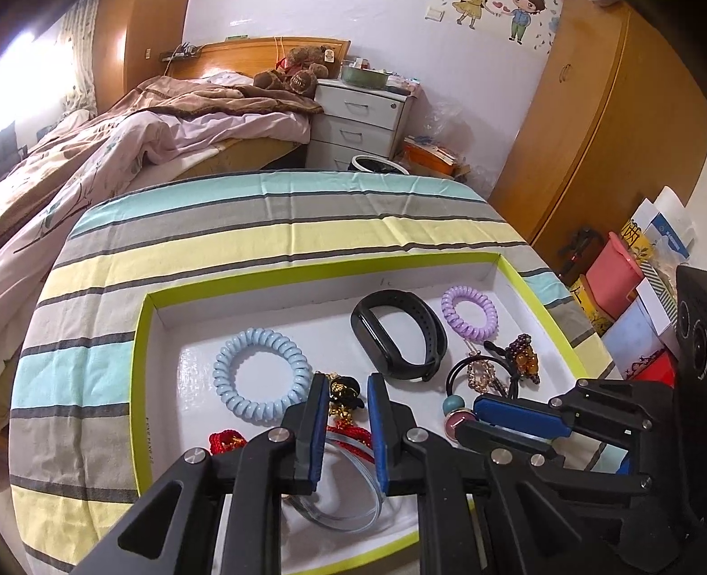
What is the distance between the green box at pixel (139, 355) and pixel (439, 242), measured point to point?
0.277 meters
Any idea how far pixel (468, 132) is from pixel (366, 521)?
1.708 meters
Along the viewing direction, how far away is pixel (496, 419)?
0.126 meters
